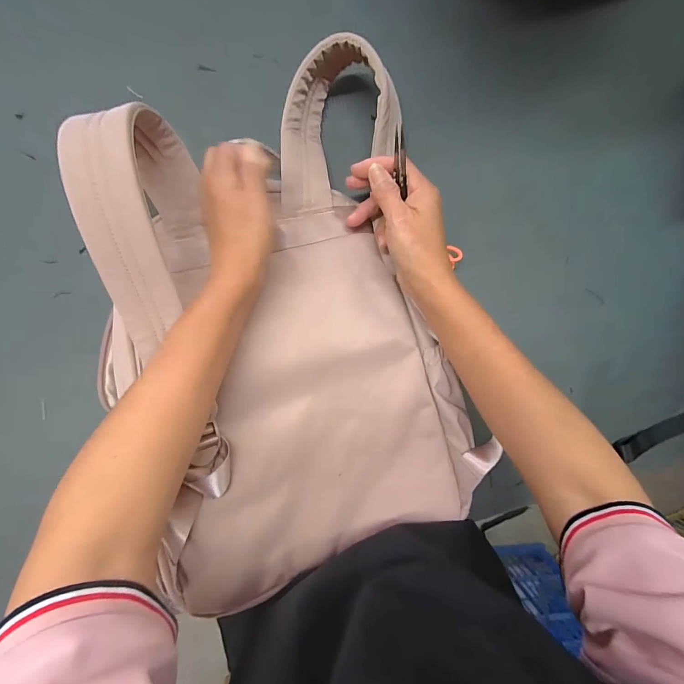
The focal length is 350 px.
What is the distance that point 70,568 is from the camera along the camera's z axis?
177mm

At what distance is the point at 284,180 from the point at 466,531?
14.23 inches

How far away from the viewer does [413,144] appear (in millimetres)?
501

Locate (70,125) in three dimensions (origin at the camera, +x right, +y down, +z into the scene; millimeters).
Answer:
(-165, -130, 204)

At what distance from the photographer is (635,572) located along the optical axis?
196 millimetres

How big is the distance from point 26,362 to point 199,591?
0.796 m

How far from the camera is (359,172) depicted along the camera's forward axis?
30.7 centimetres

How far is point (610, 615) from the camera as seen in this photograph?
0.189m

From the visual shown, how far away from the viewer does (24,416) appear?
0.849 metres

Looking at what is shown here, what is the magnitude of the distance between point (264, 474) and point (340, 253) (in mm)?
219

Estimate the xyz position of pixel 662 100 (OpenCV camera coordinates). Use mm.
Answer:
(351, -264, 394)

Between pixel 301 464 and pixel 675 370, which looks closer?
pixel 301 464

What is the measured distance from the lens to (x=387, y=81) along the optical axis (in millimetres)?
296

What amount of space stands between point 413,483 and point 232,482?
16.8cm

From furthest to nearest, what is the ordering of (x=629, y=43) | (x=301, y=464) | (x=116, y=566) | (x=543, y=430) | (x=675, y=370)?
(x=675, y=370), (x=629, y=43), (x=301, y=464), (x=543, y=430), (x=116, y=566)

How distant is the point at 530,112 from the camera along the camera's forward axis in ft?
1.423

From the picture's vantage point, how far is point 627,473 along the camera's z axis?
0.254m

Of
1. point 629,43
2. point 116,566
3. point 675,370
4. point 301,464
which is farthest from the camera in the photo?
point 675,370

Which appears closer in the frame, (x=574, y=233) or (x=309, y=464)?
(x=309, y=464)

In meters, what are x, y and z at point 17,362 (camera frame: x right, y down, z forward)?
(-0.733, 0.048, 0.755)

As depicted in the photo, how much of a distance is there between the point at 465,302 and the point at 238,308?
179mm

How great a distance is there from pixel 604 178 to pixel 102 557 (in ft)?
1.931

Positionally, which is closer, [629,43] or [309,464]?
[309,464]
